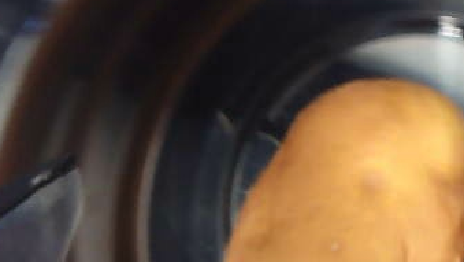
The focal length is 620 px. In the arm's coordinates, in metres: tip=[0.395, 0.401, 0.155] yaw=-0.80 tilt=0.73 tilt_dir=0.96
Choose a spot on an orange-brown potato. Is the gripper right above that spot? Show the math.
Orange-brown potato: at (356, 206)
Spot straight below the gripper: (309, 183)
Gap right in the picture ~ 0.011 m
Gap up in the picture ~ -0.005 m
Picture right, in the arm's axes = (cos(yaw), sin(yaw)) = (cos(-0.80), sin(-0.80)) = (0.697, -0.717)
Picture up, in the arm's axes = (-sin(yaw), cos(yaw)) = (0.717, 0.697)
Move = gap right * picture right + gap up * picture up = 0.011 * (0.697, -0.717) + (-0.005) * (0.717, 0.697) = (0.004, -0.011) m
Goal = tip + move = (0.395, 0.401) + (0.004, -0.011) = (0.399, 0.390) m
Distance to move = sqrt(0.004**2 + (-0.011)**2) = 0.012 m
Lined up (within 0.02 m)? 0.012 < 0.02, so yes
